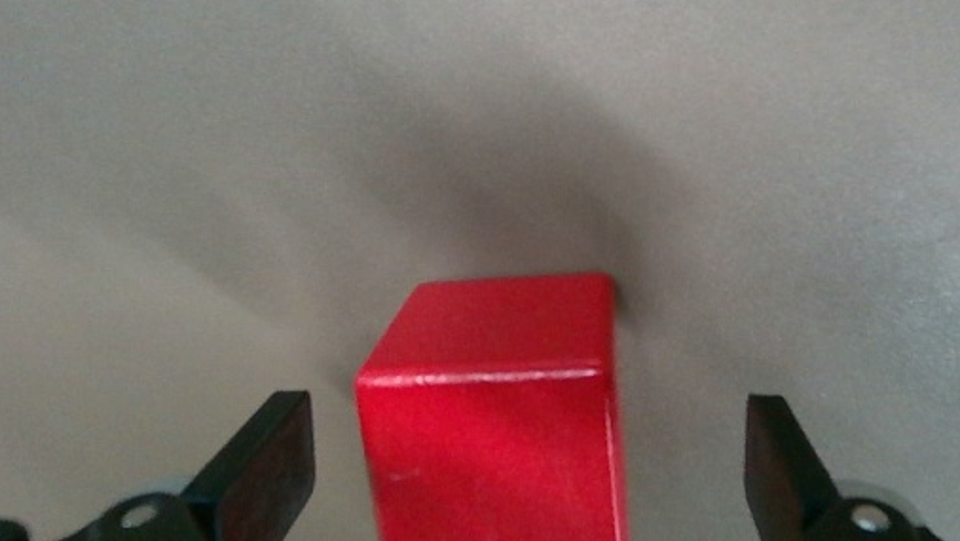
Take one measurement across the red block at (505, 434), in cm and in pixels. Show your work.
Real size: about 4.7 cm
Edge pixels: (365, 443), (617, 428)
Size in pixels = sqrt((617 - 365)^2 + (443 - 428)^2) = 252 px
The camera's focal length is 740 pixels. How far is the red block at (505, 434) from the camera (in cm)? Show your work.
Depth = focal length * real size / size in pixels = 740 * 4.7 / 252 = 13.8 cm
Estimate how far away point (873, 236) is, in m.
0.18
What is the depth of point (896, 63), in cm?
16.8
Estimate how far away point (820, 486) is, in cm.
11.6
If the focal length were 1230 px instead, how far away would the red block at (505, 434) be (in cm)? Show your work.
Depth = focal length * real size / size in pixels = 1230 * 4.7 / 252 = 22.9 cm
